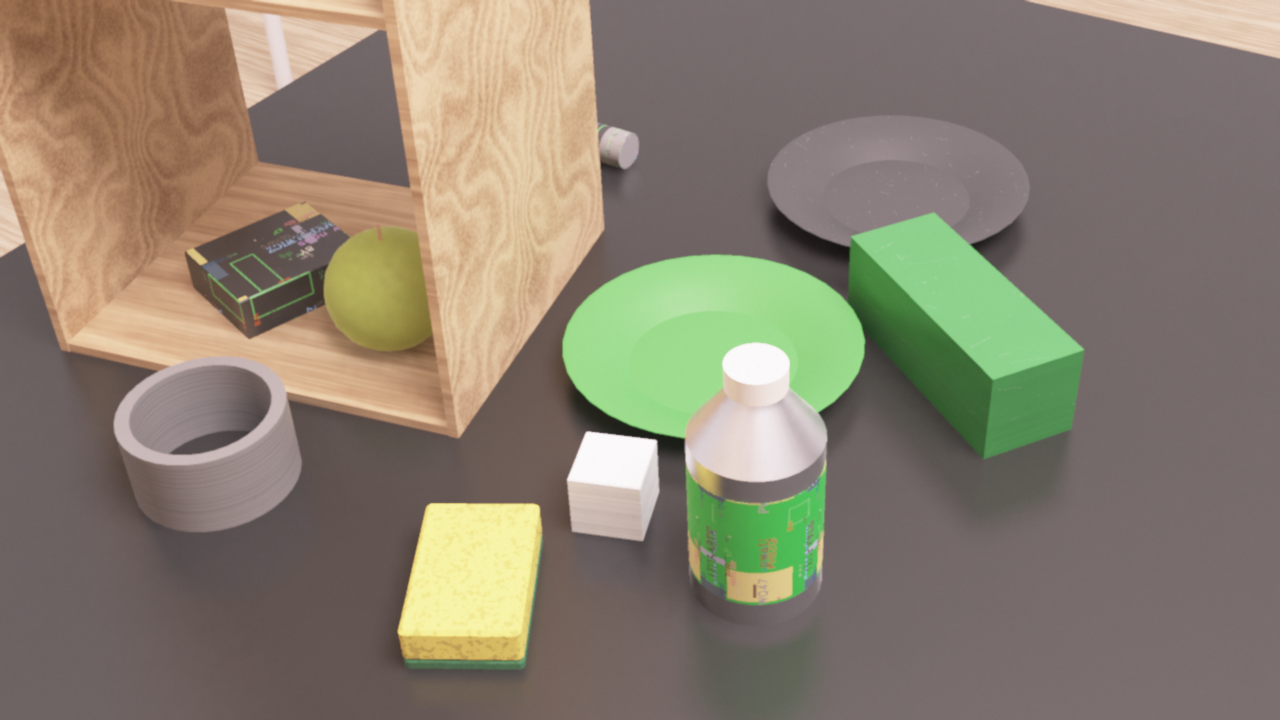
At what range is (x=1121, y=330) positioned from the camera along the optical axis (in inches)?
37.78

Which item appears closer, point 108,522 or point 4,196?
point 108,522

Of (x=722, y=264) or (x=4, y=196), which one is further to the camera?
(x=4, y=196)

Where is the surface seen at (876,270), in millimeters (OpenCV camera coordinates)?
(138, -52, 932)

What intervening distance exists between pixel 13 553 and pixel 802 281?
0.477 m

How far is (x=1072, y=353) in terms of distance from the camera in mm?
855

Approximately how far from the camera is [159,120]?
1.029 metres

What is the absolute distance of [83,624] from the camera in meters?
0.806

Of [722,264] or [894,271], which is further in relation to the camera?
[722,264]

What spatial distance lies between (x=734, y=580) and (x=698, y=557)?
2.2 cm

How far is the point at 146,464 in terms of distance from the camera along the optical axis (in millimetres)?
832

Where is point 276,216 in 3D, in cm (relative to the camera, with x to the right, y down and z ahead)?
(-23.5, -9.3, 103.4)

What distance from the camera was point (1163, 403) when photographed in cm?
90.5

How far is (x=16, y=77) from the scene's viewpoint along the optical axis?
35.37 inches

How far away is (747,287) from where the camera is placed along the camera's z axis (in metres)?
0.991

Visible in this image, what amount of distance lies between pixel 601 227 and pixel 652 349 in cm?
13.9

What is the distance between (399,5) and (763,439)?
26.4cm

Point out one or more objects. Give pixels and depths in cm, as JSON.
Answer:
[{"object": "cube", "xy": [613, 486], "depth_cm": 81.5}, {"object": "sponge", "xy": [472, 587], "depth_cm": 77.8}]
